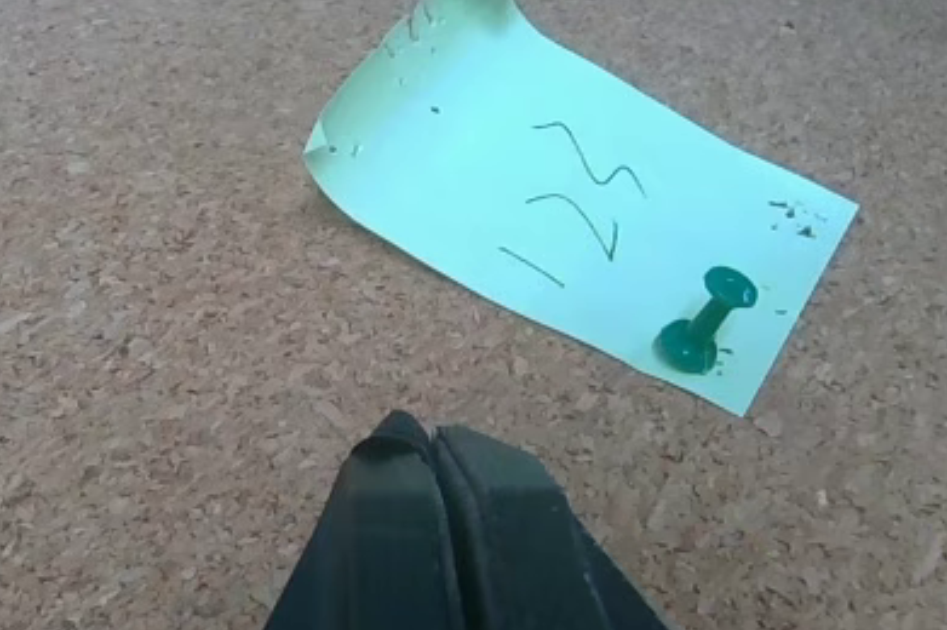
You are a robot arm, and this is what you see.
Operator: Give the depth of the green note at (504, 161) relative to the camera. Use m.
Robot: 0.147 metres.
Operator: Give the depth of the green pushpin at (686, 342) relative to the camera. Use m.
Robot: 0.124 metres.
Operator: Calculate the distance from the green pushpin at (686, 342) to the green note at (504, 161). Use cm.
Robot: 4.2 centimetres.
